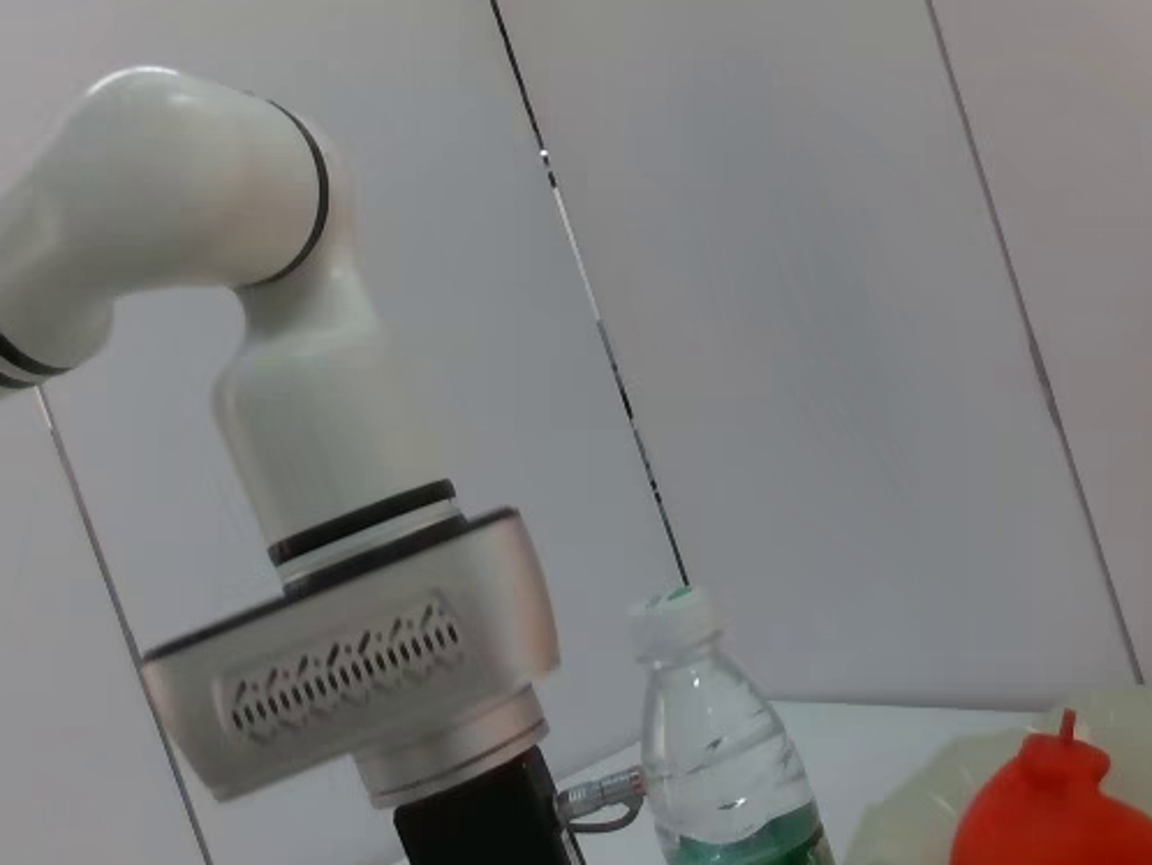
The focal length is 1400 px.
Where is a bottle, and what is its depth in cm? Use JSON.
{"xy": [746, 838], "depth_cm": 49.8}
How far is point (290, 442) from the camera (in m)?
0.40
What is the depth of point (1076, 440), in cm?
75.8
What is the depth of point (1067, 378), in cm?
75.0
